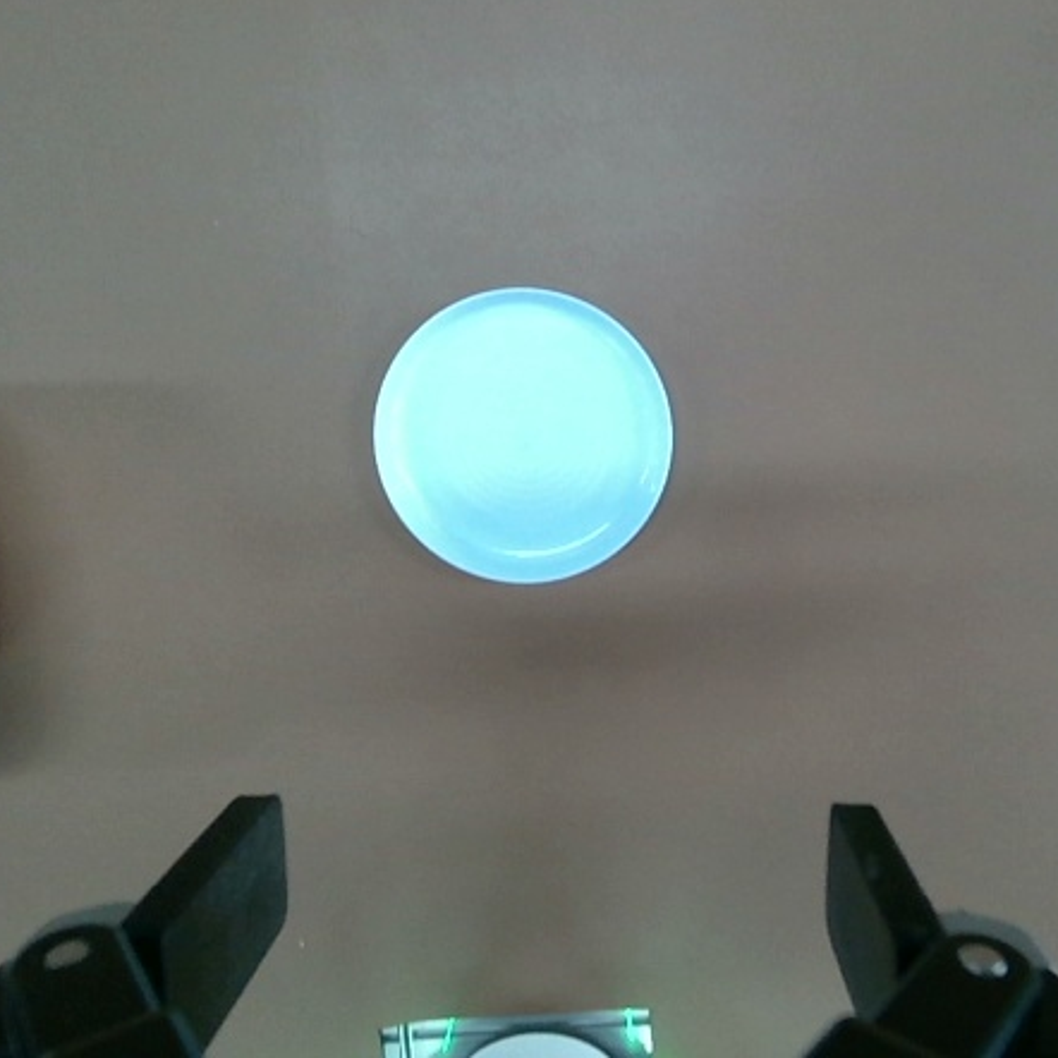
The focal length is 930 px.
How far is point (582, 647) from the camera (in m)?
0.622
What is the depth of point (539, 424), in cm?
59.1
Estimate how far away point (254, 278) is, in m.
0.567
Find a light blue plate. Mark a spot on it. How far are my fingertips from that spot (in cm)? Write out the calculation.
Where the fingertips would meet: pixel (564, 824), depth ≈ 16.4 cm
Light blue plate: pixel (520, 410), depth ≈ 58.9 cm
Ahead = object depth - fingertip depth = 58.9 - 16.4 = 42.5 cm
Right of the fingertips ≈ -5.6 cm
Down from the fingertips ≈ -10.9 cm
Total distance = √(ahead² + right² + down²) = √(42.5² + (-5.6)² + (-10.9)²) = 44.2 cm
